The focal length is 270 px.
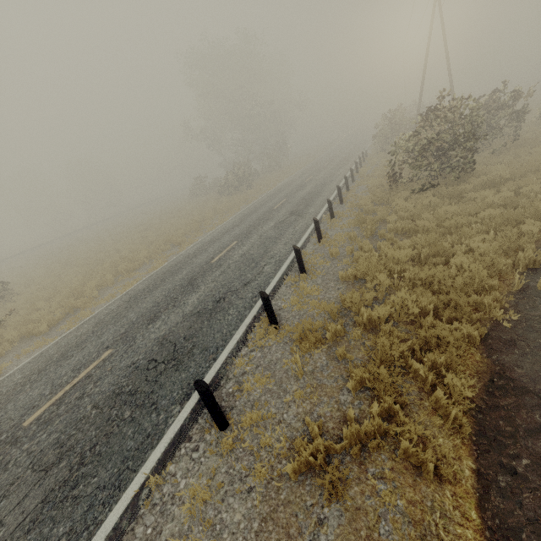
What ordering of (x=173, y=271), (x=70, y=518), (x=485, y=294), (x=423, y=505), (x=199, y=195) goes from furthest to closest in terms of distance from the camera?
(x=199, y=195), (x=173, y=271), (x=485, y=294), (x=70, y=518), (x=423, y=505)

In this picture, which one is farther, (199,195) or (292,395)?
(199,195)

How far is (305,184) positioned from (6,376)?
20.2 meters

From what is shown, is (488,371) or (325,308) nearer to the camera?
(488,371)

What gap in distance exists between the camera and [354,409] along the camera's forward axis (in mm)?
4254

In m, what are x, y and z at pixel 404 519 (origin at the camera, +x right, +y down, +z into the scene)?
(1.50, 2.78, 3.02)

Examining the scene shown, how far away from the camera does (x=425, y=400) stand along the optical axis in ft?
13.8

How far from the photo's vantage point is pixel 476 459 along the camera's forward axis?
3.42 metres

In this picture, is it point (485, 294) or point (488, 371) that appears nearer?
point (488, 371)

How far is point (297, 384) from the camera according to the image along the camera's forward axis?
16.4ft

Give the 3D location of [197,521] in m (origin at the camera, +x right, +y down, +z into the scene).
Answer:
(-0.95, 3.27, 3.53)

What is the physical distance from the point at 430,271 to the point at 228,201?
898 inches

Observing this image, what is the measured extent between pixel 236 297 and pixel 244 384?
3.45 m

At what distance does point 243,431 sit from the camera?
170 inches

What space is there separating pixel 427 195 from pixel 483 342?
7864 millimetres

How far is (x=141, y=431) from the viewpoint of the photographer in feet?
15.8

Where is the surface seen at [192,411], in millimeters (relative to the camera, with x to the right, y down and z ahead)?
(-1437, 2587, 4973)

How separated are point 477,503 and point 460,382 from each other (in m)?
1.33

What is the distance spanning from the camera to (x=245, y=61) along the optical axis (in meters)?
34.4

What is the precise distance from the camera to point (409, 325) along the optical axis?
5.60 meters

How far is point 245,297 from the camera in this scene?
8094 mm

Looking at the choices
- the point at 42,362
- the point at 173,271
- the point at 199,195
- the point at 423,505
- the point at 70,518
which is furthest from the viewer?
the point at 199,195

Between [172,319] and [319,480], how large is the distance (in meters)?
6.13
